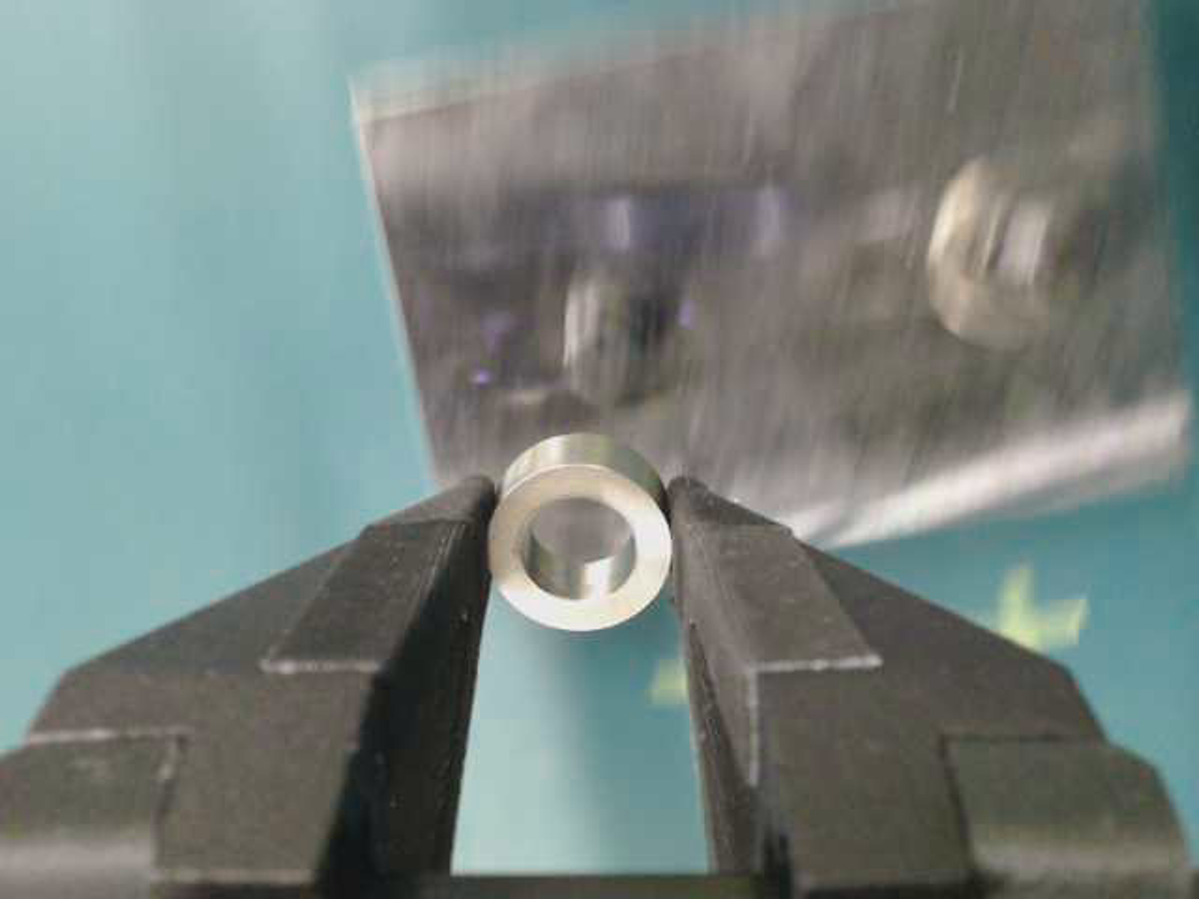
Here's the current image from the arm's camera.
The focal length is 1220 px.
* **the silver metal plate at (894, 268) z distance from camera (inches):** 9
